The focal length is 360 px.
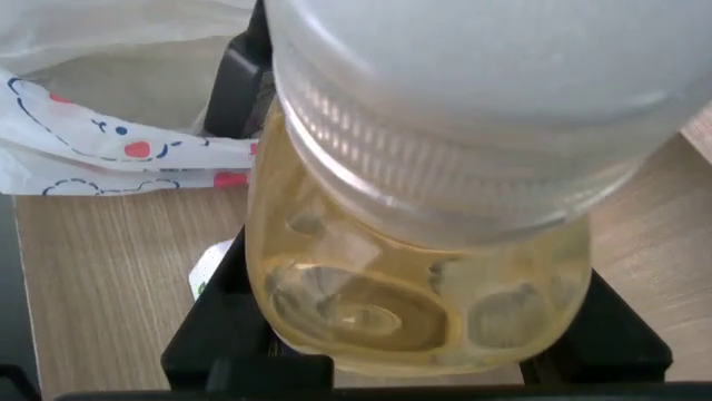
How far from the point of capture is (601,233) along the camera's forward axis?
0.401m

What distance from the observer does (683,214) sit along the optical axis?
0.348m

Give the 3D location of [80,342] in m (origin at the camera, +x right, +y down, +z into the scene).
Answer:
(-0.163, 0.085, 0.214)

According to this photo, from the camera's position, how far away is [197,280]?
0.810ft

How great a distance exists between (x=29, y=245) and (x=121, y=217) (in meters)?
0.053

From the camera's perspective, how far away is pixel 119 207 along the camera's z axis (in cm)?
26.7

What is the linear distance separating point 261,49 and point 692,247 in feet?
1.449

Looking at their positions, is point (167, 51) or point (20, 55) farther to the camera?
point (167, 51)

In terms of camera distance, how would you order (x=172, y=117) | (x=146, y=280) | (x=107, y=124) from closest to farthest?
(x=107, y=124) → (x=146, y=280) → (x=172, y=117)

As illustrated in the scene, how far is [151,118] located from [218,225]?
117mm

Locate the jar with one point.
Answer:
(423, 277)

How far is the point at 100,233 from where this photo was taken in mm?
251

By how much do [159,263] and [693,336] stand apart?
0.490 m

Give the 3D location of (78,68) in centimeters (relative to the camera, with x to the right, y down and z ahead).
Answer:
(-23.6, -11.2, 30.7)

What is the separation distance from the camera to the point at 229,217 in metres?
0.309

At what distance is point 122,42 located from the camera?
0.328 metres

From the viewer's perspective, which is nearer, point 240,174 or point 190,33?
point 240,174

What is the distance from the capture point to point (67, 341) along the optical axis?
21.2 cm
